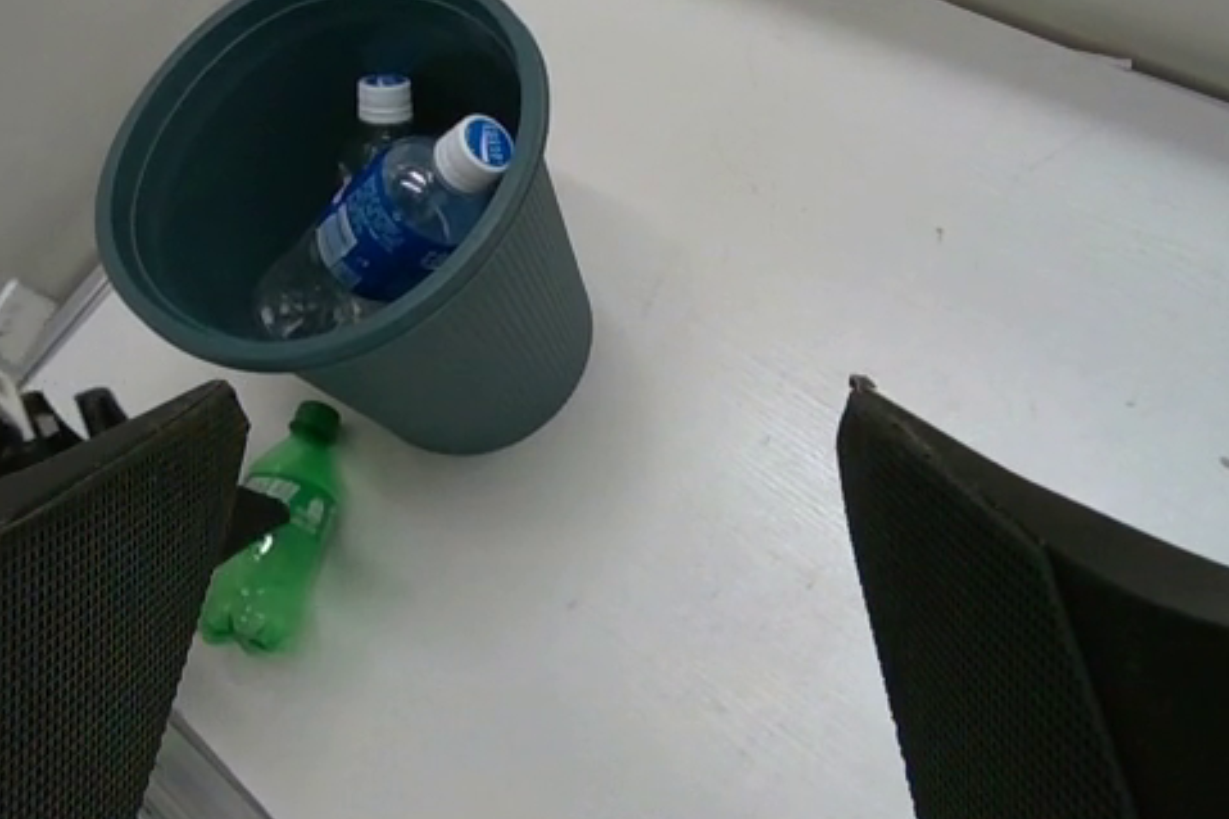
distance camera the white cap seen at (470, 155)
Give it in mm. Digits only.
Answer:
440
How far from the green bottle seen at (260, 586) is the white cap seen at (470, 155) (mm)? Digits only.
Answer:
318
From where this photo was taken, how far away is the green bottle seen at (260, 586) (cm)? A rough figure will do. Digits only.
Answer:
60
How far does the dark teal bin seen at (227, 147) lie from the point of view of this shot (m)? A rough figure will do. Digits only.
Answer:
0.56
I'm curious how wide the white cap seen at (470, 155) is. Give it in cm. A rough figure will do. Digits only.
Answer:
4
